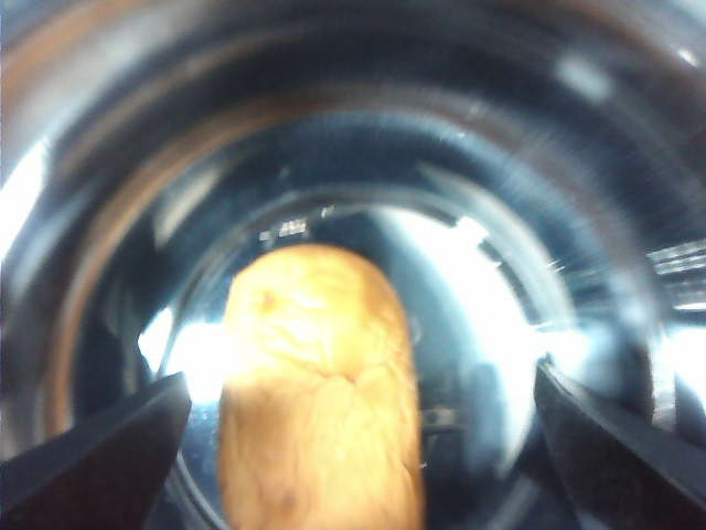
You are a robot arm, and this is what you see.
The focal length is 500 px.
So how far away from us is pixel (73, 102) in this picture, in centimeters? 10.3 cm
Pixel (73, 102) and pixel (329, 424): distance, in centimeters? 8.5 cm
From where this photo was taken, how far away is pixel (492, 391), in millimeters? 161 mm
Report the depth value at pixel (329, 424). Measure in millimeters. 104 mm
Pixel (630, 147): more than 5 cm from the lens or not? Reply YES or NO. YES
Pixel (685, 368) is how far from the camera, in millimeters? 123 mm
